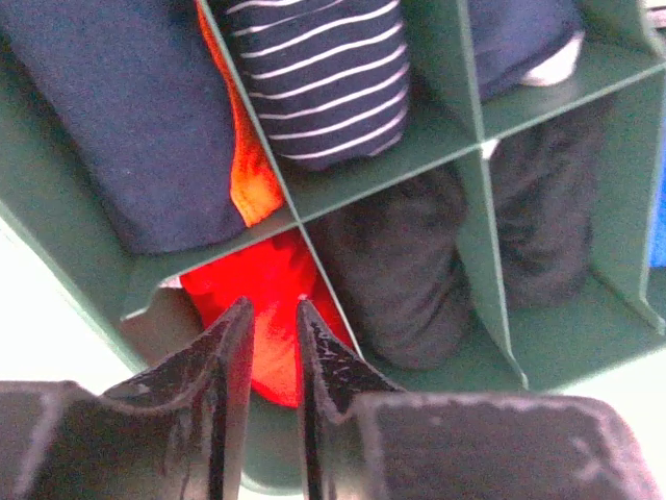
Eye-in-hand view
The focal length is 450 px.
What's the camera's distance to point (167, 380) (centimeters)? 7.7 cm
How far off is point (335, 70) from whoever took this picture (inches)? 4.9 in
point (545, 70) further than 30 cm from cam no
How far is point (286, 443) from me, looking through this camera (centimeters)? 19.7 cm
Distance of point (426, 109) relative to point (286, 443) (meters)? 0.148 m
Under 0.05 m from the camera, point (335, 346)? no
